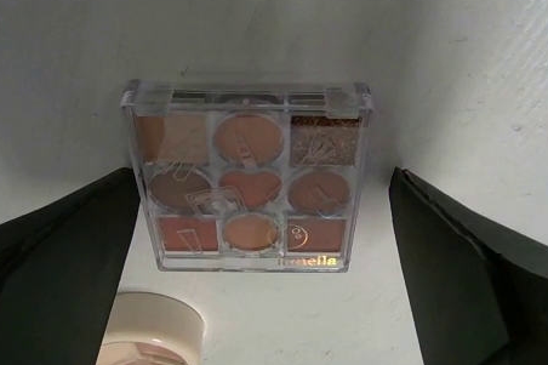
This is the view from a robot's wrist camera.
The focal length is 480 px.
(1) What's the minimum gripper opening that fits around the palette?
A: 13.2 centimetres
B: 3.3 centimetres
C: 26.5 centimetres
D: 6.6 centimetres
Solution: D: 6.6 centimetres
